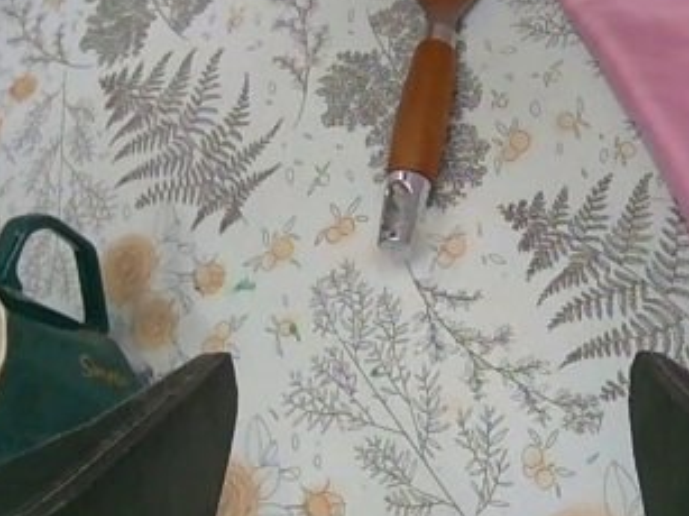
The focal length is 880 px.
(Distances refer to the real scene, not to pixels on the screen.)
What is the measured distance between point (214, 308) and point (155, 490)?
0.356m

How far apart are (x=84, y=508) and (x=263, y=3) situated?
47.0cm

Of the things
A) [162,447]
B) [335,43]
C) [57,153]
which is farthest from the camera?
[57,153]

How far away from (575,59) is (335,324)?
173 millimetres

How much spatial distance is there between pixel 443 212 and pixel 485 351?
7.4 centimetres

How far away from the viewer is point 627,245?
376 mm

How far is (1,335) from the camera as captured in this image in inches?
14.49

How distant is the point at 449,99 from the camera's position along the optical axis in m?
0.428

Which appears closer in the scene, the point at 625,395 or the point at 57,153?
the point at 625,395

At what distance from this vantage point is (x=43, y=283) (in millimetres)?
525

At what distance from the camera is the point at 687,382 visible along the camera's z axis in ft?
0.400

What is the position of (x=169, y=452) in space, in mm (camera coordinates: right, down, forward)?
(-22, 25, 117)

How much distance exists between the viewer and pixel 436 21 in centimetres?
45.7

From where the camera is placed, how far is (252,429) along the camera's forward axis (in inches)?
16.91

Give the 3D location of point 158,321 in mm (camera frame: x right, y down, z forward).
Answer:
(-97, 34, 478)

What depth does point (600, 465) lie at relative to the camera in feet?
1.148

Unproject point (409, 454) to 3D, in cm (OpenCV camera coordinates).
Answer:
(2.9, 8.7, 38.9)

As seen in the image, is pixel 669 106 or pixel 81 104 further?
pixel 81 104

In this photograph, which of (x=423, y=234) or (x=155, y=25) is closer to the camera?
(x=423, y=234)

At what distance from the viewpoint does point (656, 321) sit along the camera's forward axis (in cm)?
35.9

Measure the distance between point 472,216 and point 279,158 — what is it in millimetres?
120

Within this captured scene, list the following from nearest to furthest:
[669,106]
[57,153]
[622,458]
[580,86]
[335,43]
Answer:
[622,458] → [669,106] → [580,86] → [335,43] → [57,153]

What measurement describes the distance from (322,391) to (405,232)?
0.281 ft
